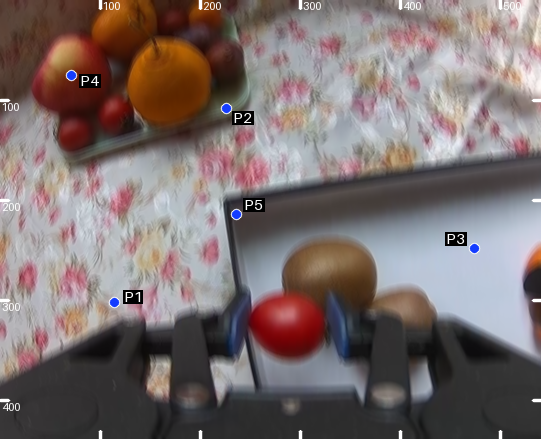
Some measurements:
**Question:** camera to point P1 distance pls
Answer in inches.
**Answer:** 8.7 inches

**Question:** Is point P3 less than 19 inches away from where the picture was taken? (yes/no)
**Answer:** yes

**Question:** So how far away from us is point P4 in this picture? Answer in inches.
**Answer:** 8.4 inches

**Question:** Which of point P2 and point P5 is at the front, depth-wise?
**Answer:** point P5

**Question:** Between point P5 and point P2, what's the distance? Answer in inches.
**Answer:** 4.0 inches

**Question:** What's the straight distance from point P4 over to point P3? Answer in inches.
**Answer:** 13.7 inches

